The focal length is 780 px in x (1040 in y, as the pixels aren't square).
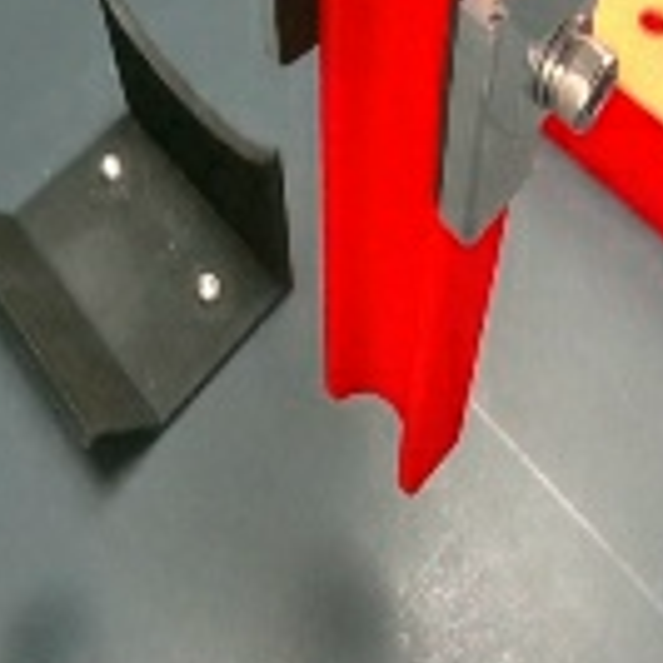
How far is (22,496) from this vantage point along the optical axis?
33.1cm

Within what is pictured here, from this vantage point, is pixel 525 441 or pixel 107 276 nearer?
pixel 525 441

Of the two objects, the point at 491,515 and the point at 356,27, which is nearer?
the point at 356,27

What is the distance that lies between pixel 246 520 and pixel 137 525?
45 millimetres

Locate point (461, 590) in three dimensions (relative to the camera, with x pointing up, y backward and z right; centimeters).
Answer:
(-7.6, -31.0, 5.1)

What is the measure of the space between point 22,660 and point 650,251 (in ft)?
0.996

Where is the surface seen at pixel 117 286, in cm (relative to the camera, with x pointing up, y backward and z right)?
(1.6, -36.0, -9.8)

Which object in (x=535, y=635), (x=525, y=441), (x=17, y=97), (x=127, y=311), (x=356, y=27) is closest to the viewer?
(x=356, y=27)

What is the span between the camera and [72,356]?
1.071ft

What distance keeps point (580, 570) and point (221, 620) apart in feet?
0.464

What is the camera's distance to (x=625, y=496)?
0.322 meters

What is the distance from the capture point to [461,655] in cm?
30.1

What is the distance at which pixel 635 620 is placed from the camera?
0.994 ft

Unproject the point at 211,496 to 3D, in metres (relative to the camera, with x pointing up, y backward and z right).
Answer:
(-0.050, -0.328, -0.049)

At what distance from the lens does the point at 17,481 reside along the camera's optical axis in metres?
0.333

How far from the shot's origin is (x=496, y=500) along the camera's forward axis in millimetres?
324

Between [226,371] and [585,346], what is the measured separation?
6.35 inches

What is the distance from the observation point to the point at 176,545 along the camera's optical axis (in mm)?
320

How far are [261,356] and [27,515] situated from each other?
0.108 m

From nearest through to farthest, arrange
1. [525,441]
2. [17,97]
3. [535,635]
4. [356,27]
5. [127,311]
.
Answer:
[356,27], [535,635], [525,441], [127,311], [17,97]

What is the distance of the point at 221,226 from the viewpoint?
0.372 meters

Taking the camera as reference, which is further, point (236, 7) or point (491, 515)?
point (236, 7)

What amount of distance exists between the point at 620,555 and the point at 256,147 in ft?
0.626
